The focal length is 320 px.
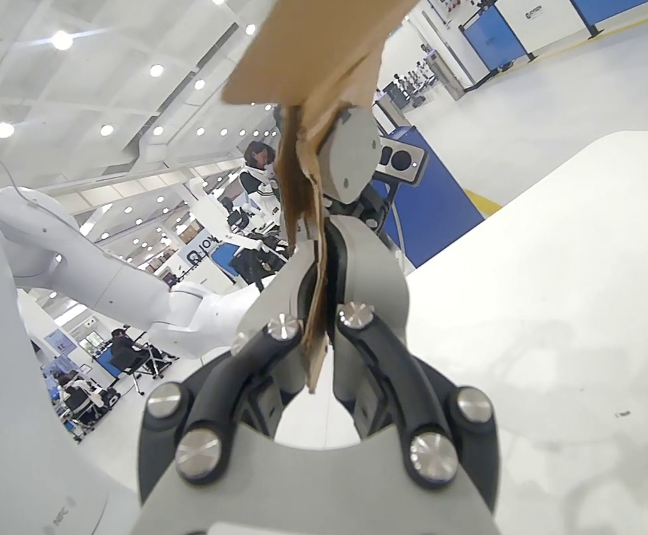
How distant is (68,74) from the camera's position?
12.208 ft

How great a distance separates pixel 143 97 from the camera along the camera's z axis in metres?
5.01

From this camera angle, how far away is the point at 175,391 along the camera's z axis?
0.243 feet

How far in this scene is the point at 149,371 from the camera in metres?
5.49

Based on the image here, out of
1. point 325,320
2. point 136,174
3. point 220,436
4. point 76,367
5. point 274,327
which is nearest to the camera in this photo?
point 220,436

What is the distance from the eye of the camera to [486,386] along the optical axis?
0.40m

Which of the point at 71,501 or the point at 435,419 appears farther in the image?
the point at 71,501

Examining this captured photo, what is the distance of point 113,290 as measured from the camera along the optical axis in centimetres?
49.5

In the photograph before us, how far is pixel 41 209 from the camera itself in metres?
0.43

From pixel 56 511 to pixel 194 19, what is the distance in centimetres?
606.9

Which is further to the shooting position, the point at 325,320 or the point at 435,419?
the point at 325,320

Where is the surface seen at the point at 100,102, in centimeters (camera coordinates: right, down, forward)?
(-341.4, -252.1, 447.6)

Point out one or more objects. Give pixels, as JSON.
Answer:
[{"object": "board", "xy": [342, 16]}]

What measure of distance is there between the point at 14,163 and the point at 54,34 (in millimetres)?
2050

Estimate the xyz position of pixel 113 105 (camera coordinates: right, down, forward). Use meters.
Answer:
(-3.349, -2.592, 4.706)

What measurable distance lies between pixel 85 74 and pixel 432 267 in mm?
5440

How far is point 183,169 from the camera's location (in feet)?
21.89

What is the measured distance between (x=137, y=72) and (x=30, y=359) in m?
5.81
